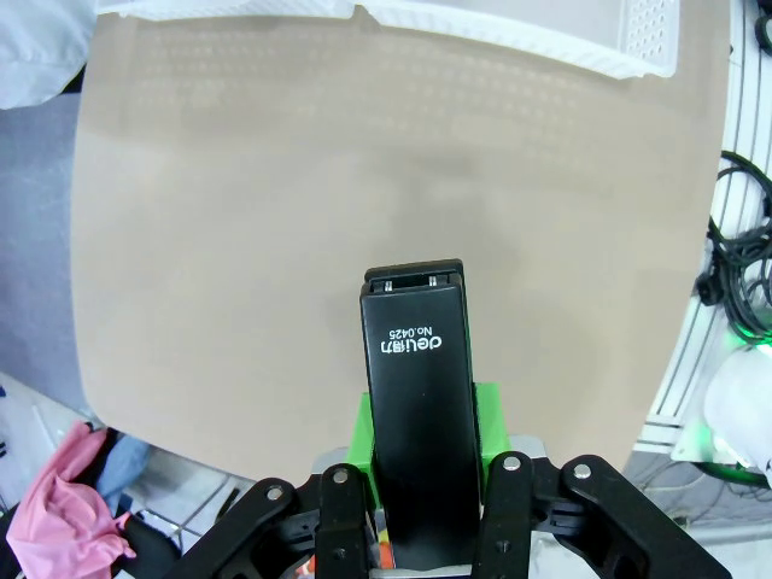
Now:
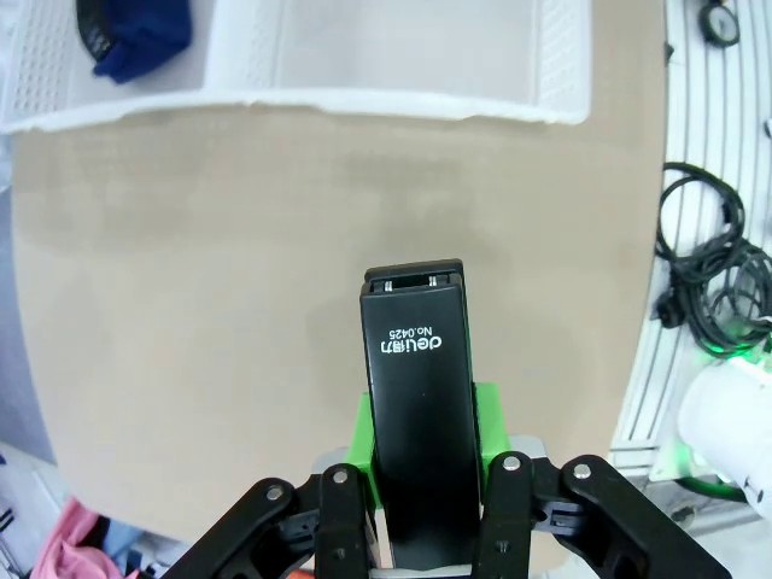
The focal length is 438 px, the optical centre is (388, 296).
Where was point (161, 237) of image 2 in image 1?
[248, 135]
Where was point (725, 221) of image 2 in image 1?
[765, 214]
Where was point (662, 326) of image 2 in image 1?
[701, 302]
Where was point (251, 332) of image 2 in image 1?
[328, 238]
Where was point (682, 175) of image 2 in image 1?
[730, 164]
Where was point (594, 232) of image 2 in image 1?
[662, 186]
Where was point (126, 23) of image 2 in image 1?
out of view
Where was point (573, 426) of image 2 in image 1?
[623, 373]
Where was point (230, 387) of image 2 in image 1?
[295, 295]
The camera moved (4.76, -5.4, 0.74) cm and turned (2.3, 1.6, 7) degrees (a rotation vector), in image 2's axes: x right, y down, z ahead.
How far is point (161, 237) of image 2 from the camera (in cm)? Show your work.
Match in image 1: (248, 135)
Lens distortion: too large to triangulate
Estimated depth ~ 32.1 cm
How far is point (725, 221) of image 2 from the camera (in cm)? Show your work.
Match in image 1: (765, 214)
Lens distortion: too large to triangulate
Estimated depth ~ 40.9 cm
